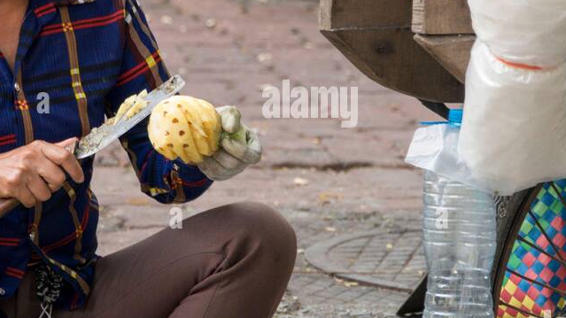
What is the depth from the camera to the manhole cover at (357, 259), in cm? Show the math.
Edges: (304, 259), (423, 259)
Actual span across the line of sight: about 37.9 cm
Apparent span = 423 - 304 = 119 px
Focal length: about 1330 px
Depth = focal length * actual span / apparent span = 1330 * 37.9 / 119 = 423.6 cm
